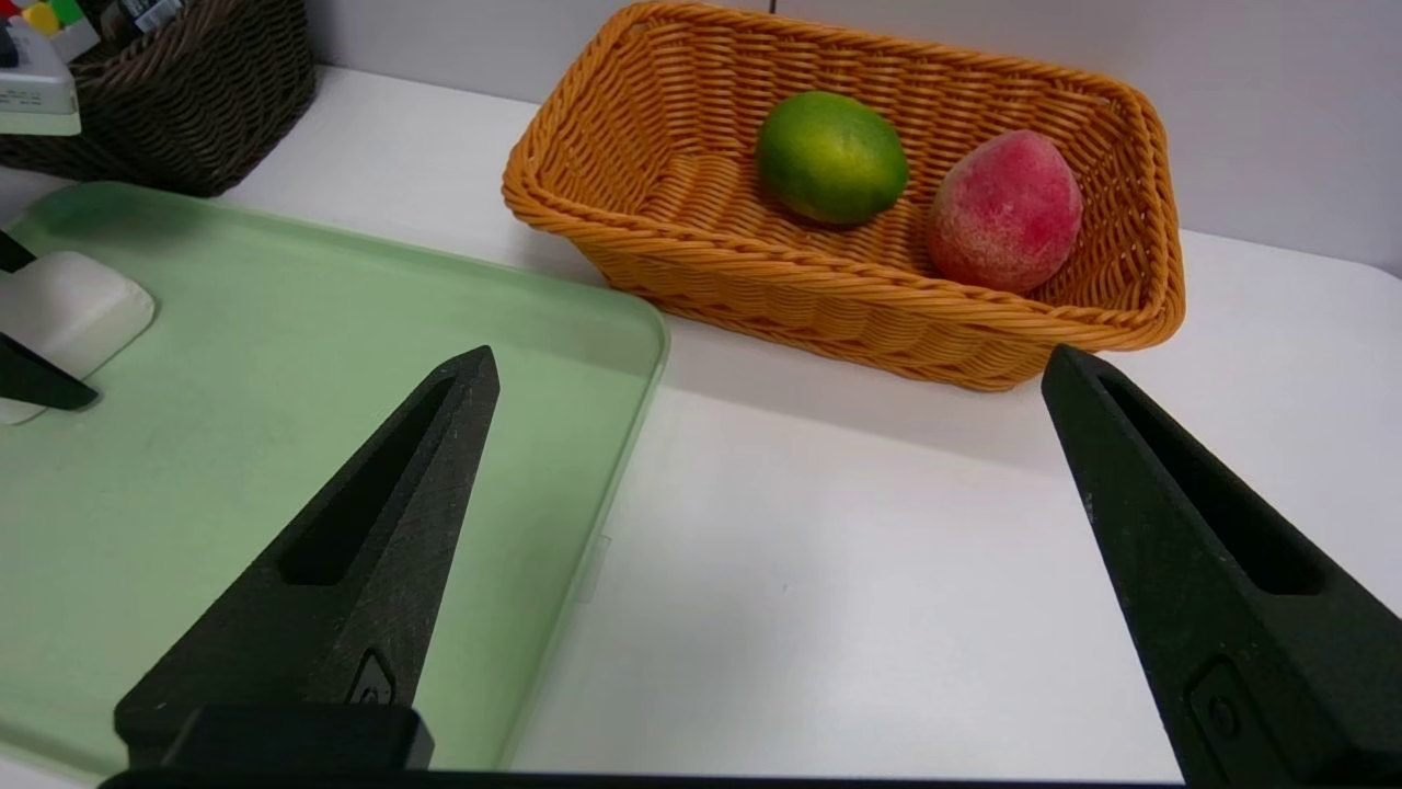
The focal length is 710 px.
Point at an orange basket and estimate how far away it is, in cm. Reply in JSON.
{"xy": [630, 171], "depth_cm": 40.7}
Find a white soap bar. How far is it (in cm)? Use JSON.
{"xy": [75, 310], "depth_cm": 33.6}
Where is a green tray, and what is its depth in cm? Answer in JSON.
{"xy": [313, 316], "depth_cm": 37.2}
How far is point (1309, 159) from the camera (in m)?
0.385
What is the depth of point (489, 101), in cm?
49.3
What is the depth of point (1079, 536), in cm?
31.4
